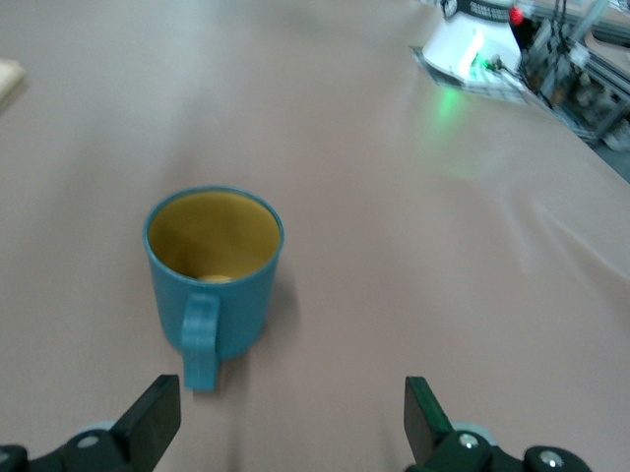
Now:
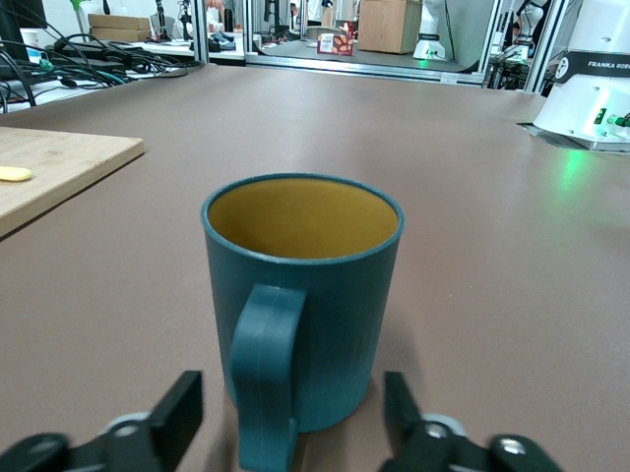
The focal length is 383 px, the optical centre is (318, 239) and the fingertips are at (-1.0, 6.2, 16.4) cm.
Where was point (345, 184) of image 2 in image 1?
[244, 196]
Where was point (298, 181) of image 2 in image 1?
[210, 194]
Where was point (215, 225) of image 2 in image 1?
[153, 245]
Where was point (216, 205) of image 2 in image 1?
[152, 223]
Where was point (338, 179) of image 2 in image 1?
[239, 194]
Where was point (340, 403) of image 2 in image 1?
[244, 339]
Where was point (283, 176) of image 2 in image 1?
[198, 190]
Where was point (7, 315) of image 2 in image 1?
out of view
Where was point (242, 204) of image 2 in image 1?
[170, 216]
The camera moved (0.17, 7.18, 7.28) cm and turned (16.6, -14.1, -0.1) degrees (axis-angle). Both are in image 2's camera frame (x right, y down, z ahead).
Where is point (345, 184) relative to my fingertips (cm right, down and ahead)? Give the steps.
Match in image 1: (244, 196)
Lens distortion: small
With the camera's turn undone = (244, 196) rotated by (-16.6, 14.1, 0.1) degrees = (340, 308)
Disparity in y = 308 - 184 = 124 px
Pixels from centre = 308 - 239 = 69 px
Depth = (focal length · move down - pixels from centre · move ahead) / disparity = (383 · 7.18 - 69 · 7.28) / 124 = (2749.94 - 502.32) / 124 = 2247.62 / 124 = 18.1 cm
Right of the camera = (x - centre x) · depth / focal length = (345 - 318) · 18.1 / 383 = 1.3 cm
Down from the camera = (y - centre y) · depth / focal length = (184 - 239) · 18.1 / 383 = -2.6 cm
From the fingertips = (right, down, depth) - fingertips = (1.3, -2.6, 18.1) - (-1.0, 6.2, 16.4) = (2.3, -8.8, 1.7) cm
Between the fingers? no
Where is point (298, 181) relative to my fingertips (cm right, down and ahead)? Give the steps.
Match in image 1: (210, 194)
Lens distortion: small
With the camera's turn undone = (210, 194) rotated by (-16.6, 14.1, 0.1) degrees = (307, 306)
Disparity in y = 306 - 181 = 125 px
Pixels from centre = 306 - 239 = 67 px
Depth = (focal length · move down - pixels from centre · move ahead) / disparity = (383 · 7.18 - 67 · 7.28) / 125 = (2749.94 - 487.76) / 125 = 2262.18 / 125 = 18.1 cm
Right of the camera = (x - centre x) · depth / focal length = (298 - 318) · 18.1 / 383 = -0.9 cm
Down from the camera = (y - centre y) · depth / focal length = (181 - 239) · 18.1 / 383 = -2.7 cm
From the fingertips = (right, down, depth) - fingertips = (-0.9, -2.7, 18.1) - (-1.0, 6.2, 16.4) = (0.1, -8.9, 1.7) cm
Between the fingers? no
